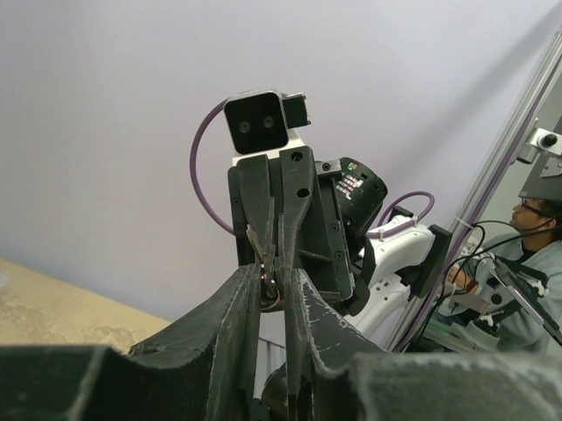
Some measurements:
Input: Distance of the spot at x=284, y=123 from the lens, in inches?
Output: 10.9 inches.
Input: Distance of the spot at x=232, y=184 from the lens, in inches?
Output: 10.3 inches.
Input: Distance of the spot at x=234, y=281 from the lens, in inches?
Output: 4.8 inches.
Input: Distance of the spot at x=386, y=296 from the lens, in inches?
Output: 20.7 inches.
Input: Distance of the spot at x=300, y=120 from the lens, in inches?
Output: 11.5 inches.
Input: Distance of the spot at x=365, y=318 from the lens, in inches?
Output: 20.3 inches.
